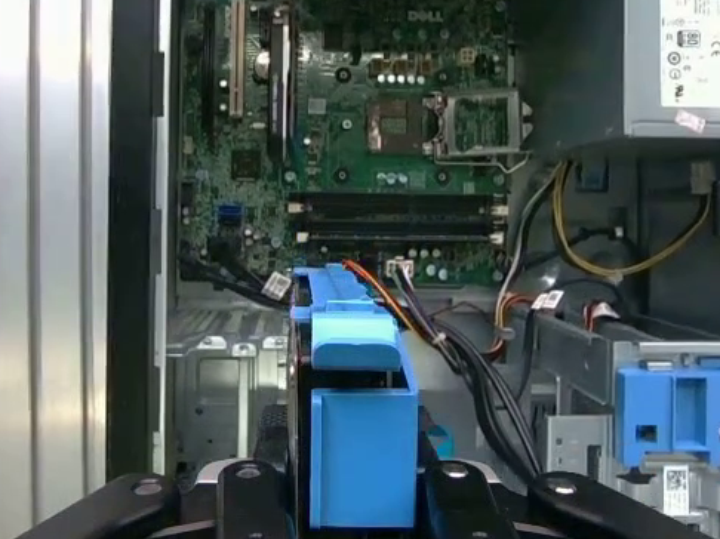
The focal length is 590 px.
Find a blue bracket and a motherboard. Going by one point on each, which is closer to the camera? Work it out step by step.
Blue bracket: at (710, 410), depth ≈ 28.7 cm
Motherboard: at (351, 111), depth ≈ 43.9 cm
Compare the depths: 28.7 < 43.9
Closer: blue bracket
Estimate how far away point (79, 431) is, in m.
0.449
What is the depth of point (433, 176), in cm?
44.0
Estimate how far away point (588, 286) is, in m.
0.427
